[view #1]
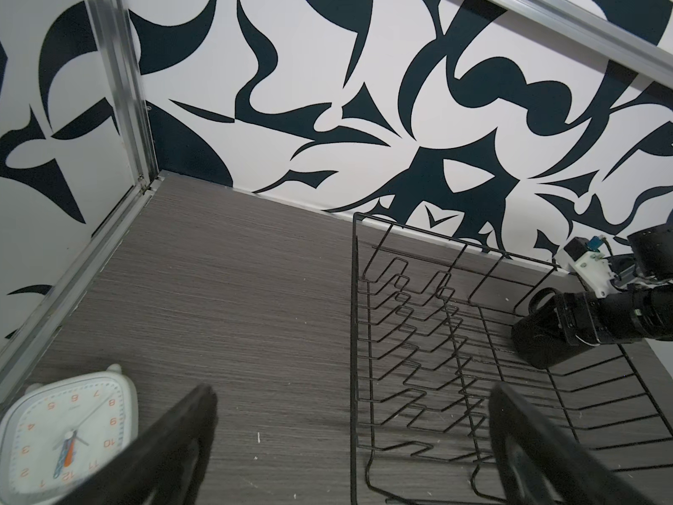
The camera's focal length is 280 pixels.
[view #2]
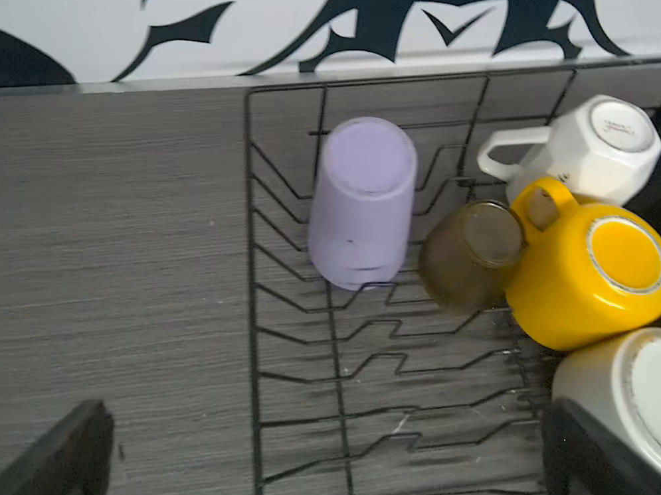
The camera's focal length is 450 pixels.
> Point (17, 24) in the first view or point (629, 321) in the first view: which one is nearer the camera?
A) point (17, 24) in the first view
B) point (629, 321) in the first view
A
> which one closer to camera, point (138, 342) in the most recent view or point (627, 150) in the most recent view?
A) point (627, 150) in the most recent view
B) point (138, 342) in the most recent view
A
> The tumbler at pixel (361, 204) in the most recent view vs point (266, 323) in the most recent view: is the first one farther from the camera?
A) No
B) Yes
A
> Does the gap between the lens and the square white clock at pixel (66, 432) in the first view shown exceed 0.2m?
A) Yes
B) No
A
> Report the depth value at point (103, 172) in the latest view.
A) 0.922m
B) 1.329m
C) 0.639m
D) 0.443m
D
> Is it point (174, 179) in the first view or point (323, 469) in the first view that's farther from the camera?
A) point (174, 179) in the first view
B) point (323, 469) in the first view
A
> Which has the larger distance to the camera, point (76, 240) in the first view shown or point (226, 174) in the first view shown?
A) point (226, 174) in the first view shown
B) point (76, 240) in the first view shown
A
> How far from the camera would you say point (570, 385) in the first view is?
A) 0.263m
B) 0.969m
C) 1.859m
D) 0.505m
D
